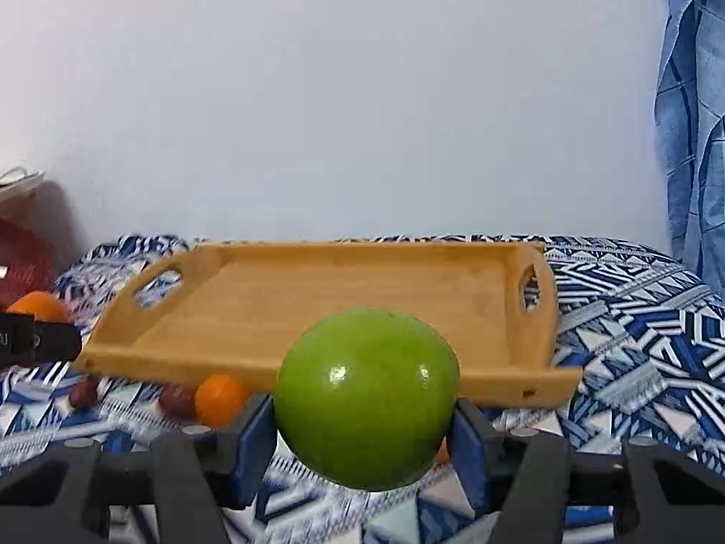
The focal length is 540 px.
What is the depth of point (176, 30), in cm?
67.6
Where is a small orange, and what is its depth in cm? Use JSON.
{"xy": [221, 397], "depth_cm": 31.0}
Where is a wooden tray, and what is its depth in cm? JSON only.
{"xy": [241, 305], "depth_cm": 47.8}
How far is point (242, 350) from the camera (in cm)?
39.9
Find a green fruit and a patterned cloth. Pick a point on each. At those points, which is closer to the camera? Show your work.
Green fruit: pixel (366, 390), depth ≈ 12.2 cm
Patterned cloth: pixel (676, 371), depth ≈ 34.5 cm
Comparison: 12.2 < 34.5
Closer to the camera: green fruit
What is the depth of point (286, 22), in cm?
65.9
